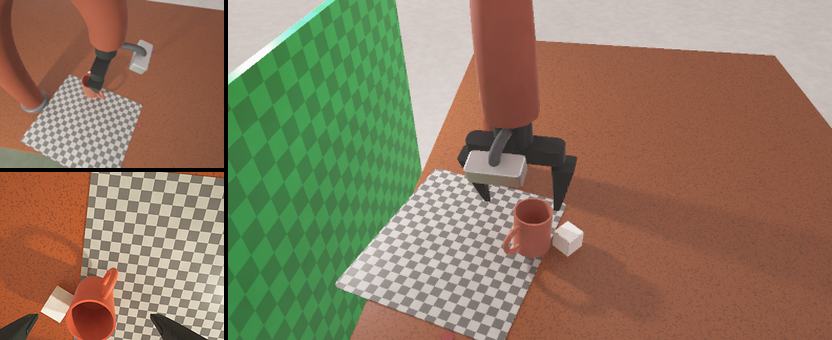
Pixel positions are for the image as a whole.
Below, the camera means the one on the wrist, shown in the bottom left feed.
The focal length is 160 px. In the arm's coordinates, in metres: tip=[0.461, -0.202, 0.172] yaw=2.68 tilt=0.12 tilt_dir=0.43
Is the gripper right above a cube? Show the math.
Cube: pixel (58, 304)
Going straight down, the gripper lands at: (99, 267)
Gap right in the image ≈ -0.065 m
Gap up in the image ≈ -0.052 m
Image right, in the arm's axes = (cos(yaw), sin(yaw)) = (cos(2.68), sin(2.68)) = (-0.895, 0.445)
Image up, in the arm's axes = (-sin(yaw), cos(yaw)) = (-0.445, -0.895)
Move = gap right × image right + gap up × image up = -0.065 × (-0.895, 0.445) + (-0.052) × (-0.445, -0.895) = (0.081, 0.018) m
Goal = tip + move = (0.461, -0.202) + (0.081, 0.018) = (0.542, -0.184) m
Distance to move = √(0.081² + 0.018²) = 0.083 m
Lined up (within 0.02 m)? 0.083 ≥ 0.02, so no
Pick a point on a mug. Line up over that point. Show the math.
Mug: pixel (91, 313)
Going straight down, the gripper lands at: (99, 267)
Gap right in the image ≈ -0.012 m
Gap up in the image ≈ -0.079 m
Image right, in the arm's axes = (cos(yaw), sin(yaw)) = (cos(2.68), sin(2.68)) = (-0.895, 0.445)
Image up, in the arm's axes = (-sin(yaw), cos(yaw)) = (-0.445, -0.895)
Move = gap right × image right + gap up × image up = -0.012 × (-0.895, 0.445) + (-0.079) × (-0.445, -0.895) = (0.046, 0.065) m
Goal = tip + move = (0.461, -0.202) + (0.046, 0.065) = (0.507, -0.137) m
Distance to move = √(0.046² + 0.065²) = 0.080 m
Lined up already (within 0.02 m)? 0.080 ≥ 0.02, so no
